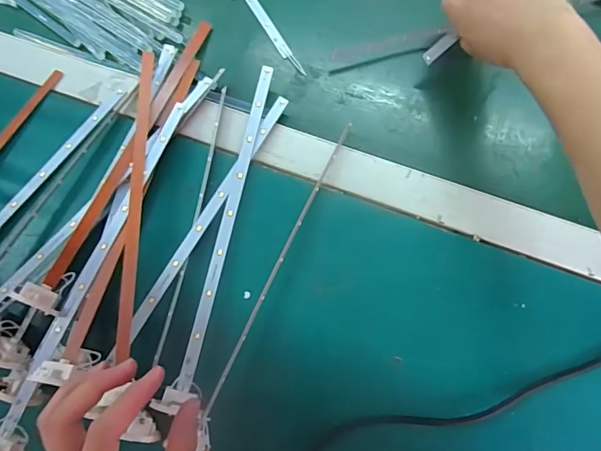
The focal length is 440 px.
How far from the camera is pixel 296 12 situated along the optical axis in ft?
1.406

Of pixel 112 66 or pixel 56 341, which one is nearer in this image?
pixel 56 341

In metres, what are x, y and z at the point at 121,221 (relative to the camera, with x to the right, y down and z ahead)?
(-0.141, -0.003, 0.353)

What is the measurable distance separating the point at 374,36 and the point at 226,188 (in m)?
0.203

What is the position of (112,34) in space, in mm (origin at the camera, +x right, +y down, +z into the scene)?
(-180, -183, 429)

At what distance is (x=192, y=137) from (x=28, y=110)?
0.156 m

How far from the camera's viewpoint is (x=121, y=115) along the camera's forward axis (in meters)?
0.405

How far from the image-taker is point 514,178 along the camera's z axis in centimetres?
38.5

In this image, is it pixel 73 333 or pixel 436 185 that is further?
pixel 436 185

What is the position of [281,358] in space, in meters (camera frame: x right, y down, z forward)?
(-0.015, 0.105, 0.350)

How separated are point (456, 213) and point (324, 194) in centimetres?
11.2

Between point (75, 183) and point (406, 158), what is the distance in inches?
11.55

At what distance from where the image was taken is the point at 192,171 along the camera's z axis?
384 millimetres

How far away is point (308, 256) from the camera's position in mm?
362

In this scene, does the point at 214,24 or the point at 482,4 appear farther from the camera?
the point at 214,24

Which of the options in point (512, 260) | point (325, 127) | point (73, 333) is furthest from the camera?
point (325, 127)

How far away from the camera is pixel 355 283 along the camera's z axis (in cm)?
35.6

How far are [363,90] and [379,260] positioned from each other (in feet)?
0.531

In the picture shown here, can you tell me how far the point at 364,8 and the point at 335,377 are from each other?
34.0cm

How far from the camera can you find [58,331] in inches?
12.87

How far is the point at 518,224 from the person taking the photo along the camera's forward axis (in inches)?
14.29

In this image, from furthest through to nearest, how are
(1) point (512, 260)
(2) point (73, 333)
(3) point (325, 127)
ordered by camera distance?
(3) point (325, 127) > (1) point (512, 260) > (2) point (73, 333)

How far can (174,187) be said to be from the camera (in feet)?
1.252
